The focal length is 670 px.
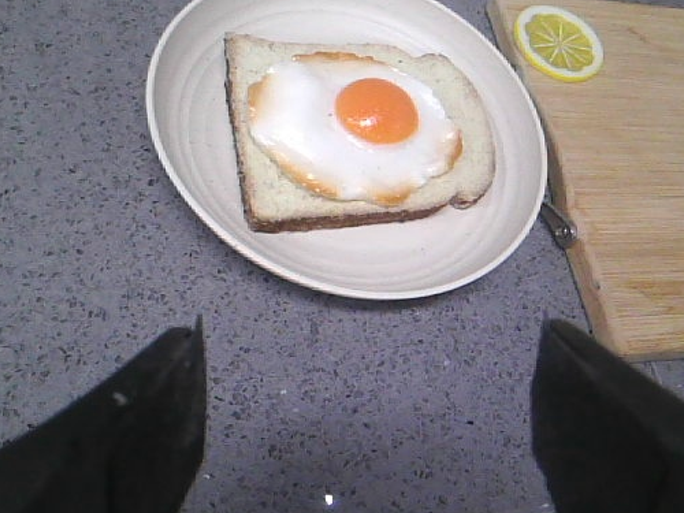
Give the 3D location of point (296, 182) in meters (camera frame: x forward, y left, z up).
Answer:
(0.300, 0.021, 0.033)

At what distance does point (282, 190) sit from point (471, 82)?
0.133m

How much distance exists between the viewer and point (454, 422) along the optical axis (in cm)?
28.7

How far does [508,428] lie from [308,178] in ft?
0.455

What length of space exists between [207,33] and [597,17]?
252 mm

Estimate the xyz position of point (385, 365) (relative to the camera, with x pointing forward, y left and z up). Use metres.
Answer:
(0.291, -0.019, -0.047)

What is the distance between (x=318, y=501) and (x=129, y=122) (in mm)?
187

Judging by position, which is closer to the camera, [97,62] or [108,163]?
[108,163]

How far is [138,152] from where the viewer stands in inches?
12.20

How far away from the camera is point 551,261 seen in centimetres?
33.9

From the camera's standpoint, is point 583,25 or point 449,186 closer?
point 449,186

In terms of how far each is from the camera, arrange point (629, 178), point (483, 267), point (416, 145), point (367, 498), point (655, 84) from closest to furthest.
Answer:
point (367, 498) < point (483, 267) < point (416, 145) < point (629, 178) < point (655, 84)

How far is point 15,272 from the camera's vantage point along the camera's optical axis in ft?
0.892

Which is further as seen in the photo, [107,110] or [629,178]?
[629,178]

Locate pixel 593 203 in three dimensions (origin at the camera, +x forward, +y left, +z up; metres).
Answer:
(0.347, -0.132, 0.028)

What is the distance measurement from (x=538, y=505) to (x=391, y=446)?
65 mm

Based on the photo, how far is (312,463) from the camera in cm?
26.6

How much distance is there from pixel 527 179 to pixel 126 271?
7.72 inches

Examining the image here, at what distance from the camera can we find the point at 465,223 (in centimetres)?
33.0

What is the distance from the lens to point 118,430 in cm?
8.3

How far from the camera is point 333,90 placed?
32.1 centimetres

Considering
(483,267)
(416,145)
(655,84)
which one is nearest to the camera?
(483,267)

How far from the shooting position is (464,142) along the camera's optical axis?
0.335 m
